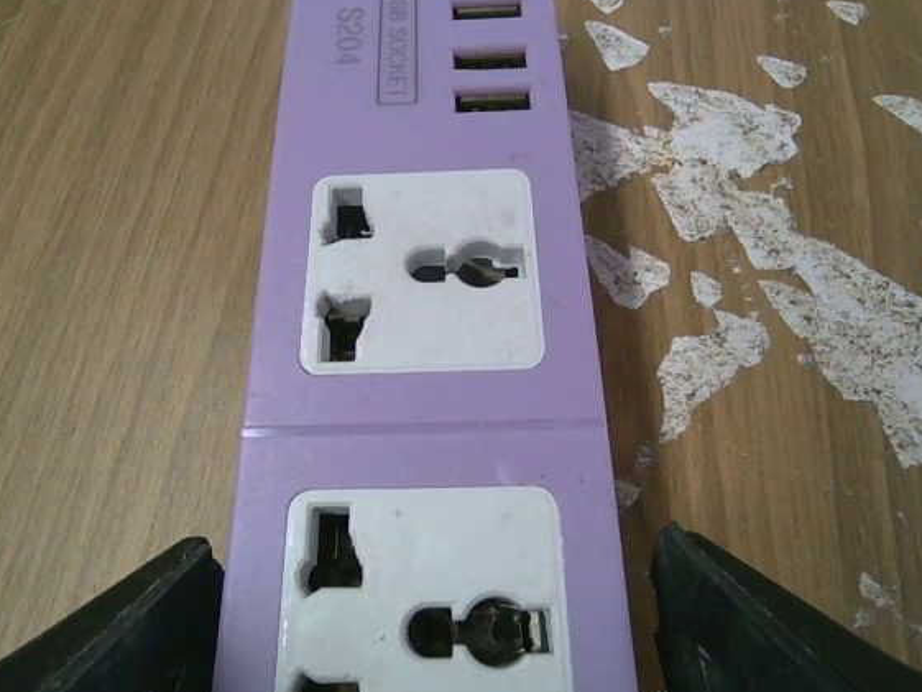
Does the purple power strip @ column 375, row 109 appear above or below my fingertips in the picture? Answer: above
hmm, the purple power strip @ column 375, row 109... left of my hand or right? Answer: left
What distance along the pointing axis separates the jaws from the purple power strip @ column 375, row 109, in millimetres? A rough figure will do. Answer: around 44 mm
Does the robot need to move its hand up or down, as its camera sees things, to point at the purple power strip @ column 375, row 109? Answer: up
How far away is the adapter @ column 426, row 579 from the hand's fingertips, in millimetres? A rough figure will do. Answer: around 19 mm
